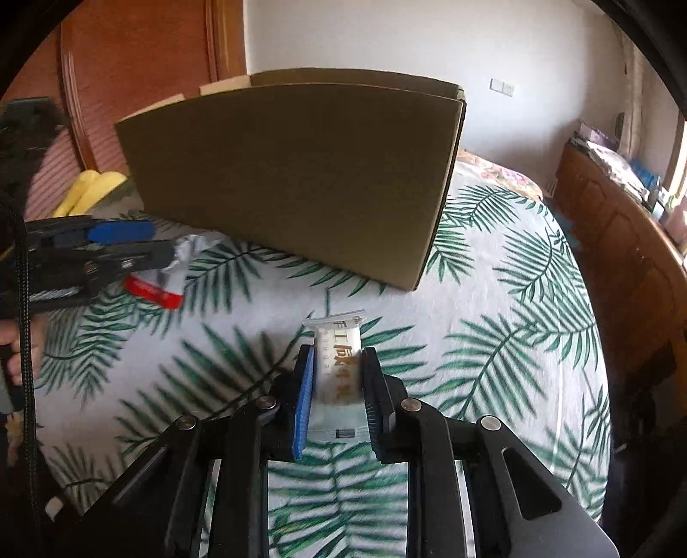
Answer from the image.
1. What distance separates the spot at (294, 505) from the camera? Use a full sentence.
From the viewpoint of this photo, the spot at (294, 505) is 8.7 cm away.
2. Guess how far the spot at (398, 267) is from the lens. Use a full sentence.
The distance between the camera and the spot at (398, 267) comes out to 15.9 cm.
3. Where along the depth axis is the spot at (237, 432), counting from the camera? Use a full sentence.
The z-distance from the camera to the spot at (237, 432) is 6.3 cm.
